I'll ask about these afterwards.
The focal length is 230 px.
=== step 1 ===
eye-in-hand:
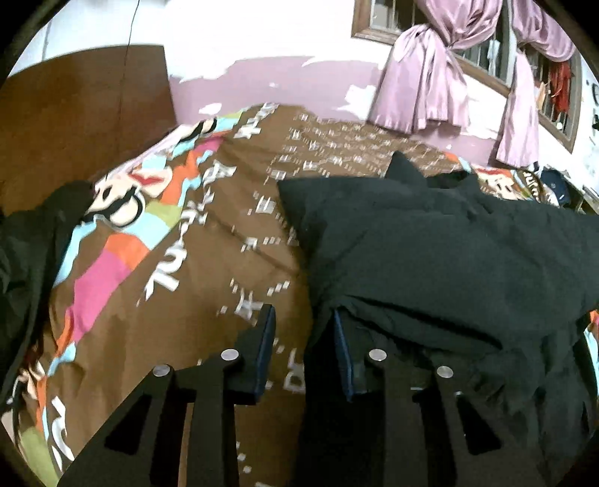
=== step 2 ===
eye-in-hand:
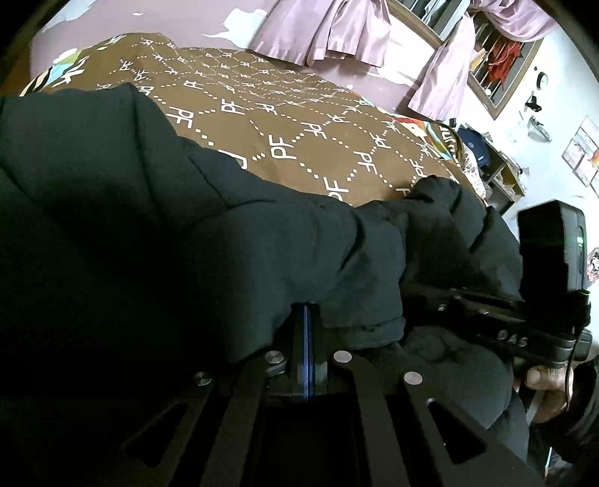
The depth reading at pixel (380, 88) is 80.1 centimeters.
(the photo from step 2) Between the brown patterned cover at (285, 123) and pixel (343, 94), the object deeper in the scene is pixel (343, 94).
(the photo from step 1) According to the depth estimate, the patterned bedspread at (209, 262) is 21.3 centimeters from the camera.
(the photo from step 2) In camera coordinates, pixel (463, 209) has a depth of 20.4 centimeters.
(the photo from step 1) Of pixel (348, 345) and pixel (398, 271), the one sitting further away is pixel (398, 271).
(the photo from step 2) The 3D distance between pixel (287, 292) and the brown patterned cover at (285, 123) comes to 20.3 centimeters.
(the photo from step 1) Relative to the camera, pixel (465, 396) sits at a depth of 4.7 centimeters.
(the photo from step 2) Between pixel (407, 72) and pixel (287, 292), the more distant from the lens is pixel (407, 72).
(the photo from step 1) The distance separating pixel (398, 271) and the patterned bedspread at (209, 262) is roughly 17.0 centimeters.
